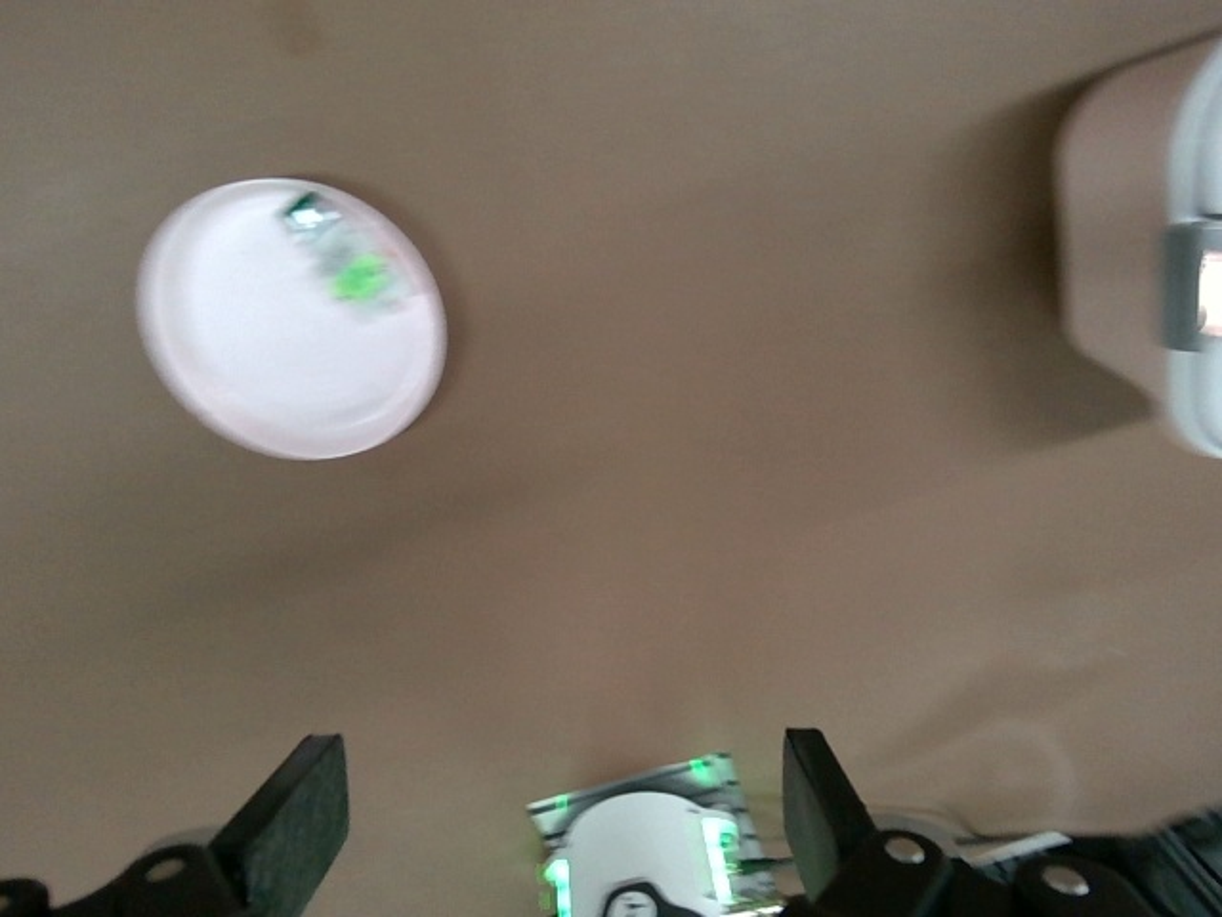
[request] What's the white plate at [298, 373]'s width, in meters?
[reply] 0.203 meters
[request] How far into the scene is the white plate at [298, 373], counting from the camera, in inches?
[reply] 20.0 inches
